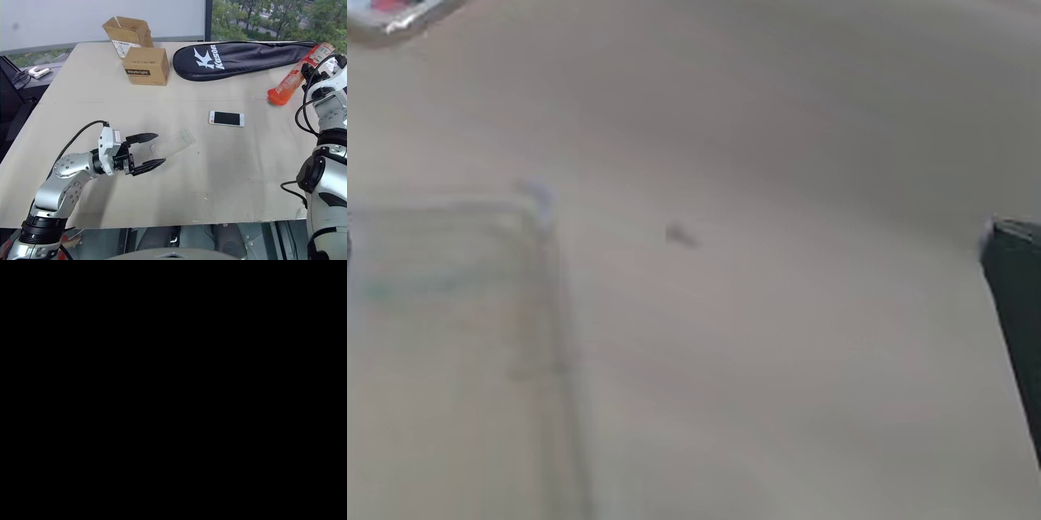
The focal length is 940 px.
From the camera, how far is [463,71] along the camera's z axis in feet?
0.826

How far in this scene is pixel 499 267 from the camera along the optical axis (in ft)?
0.643

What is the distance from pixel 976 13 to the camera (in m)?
0.310

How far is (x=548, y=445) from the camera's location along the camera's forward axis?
0.550 feet

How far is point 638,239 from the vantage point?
8.18 inches

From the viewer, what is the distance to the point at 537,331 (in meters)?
0.186

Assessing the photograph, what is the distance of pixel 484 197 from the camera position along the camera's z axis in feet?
0.695

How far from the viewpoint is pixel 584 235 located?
207 mm
